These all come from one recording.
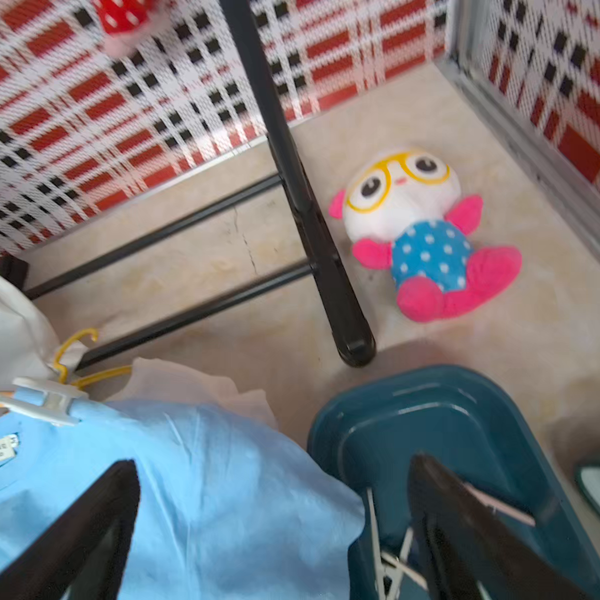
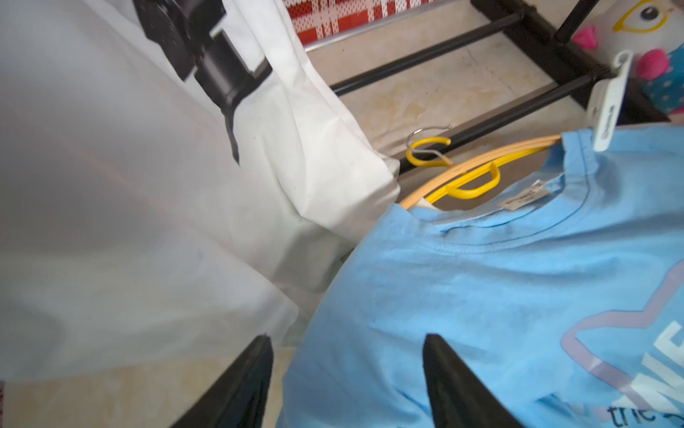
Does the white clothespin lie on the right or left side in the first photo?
left
